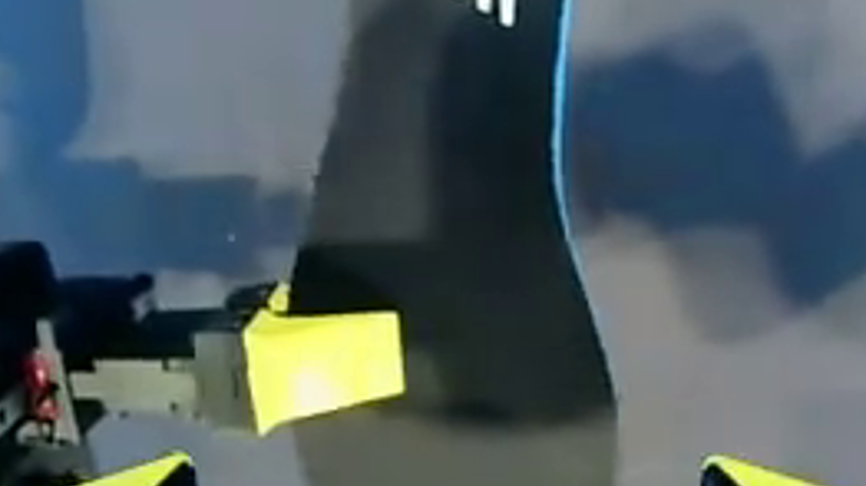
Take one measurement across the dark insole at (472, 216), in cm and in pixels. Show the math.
Actual size: about 6.5 cm
Opposite edges: (308, 224), (562, 212)
Size in the image = sqrt((562 - 308)^2 + (224 - 212)^2) = 254 px
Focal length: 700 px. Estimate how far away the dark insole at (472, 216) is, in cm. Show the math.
Distance = focal length * actual size / size in the image = 700 * 6.5 / 254 = 17.9 cm
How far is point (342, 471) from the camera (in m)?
0.181
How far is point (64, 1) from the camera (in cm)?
44.0
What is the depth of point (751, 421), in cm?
40.5
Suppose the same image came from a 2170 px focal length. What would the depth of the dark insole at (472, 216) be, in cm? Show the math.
Distance = focal length * actual size / size in the image = 2170 * 6.5 / 254 = 55.5 cm
